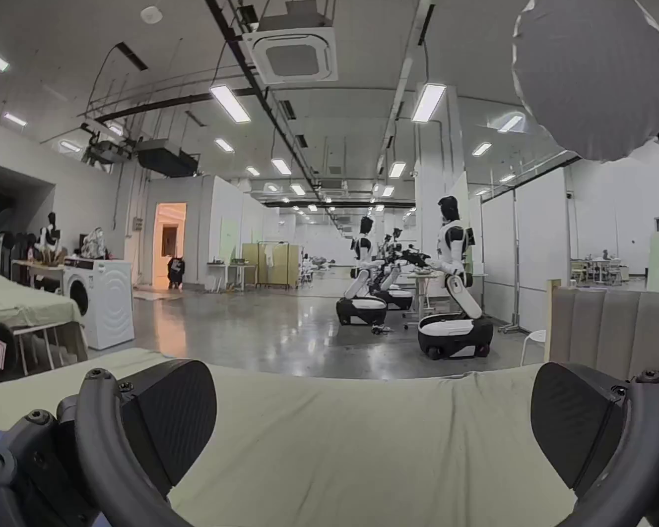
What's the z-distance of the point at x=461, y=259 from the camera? 233.7 cm from the camera.
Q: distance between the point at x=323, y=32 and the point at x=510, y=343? I get 387.5 cm.
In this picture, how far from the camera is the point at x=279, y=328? Approximately 405.7 cm.
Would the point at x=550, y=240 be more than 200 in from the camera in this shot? nope
